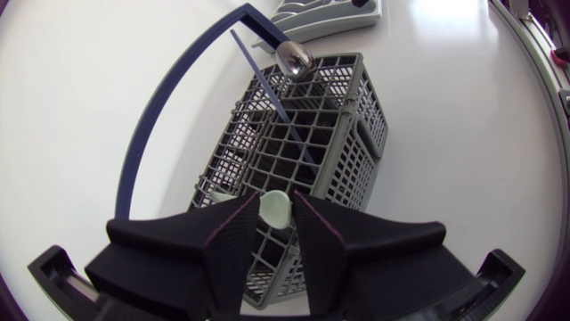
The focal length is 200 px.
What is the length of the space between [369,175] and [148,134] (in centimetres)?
20.1

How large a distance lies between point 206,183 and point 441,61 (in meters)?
0.36

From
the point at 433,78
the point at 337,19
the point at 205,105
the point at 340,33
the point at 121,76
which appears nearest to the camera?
the point at 433,78

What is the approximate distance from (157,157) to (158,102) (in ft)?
1.87

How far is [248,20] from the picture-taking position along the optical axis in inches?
5.87

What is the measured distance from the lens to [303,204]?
8.5 cm

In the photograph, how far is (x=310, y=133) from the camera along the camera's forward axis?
0.15 metres

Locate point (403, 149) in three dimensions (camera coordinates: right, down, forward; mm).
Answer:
(149, 5, 205)

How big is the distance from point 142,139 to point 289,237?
0.11 meters

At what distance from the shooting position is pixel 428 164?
6.92 inches

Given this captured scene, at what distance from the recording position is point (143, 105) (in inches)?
21.17

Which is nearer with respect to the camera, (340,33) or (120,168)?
(340,33)

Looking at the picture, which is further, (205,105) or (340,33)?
(205,105)

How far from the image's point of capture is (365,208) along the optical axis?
0.664ft

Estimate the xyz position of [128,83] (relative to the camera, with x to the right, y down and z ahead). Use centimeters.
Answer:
(-46.7, -19.6, 49.2)

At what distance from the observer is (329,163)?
127 mm

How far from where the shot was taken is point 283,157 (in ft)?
0.51
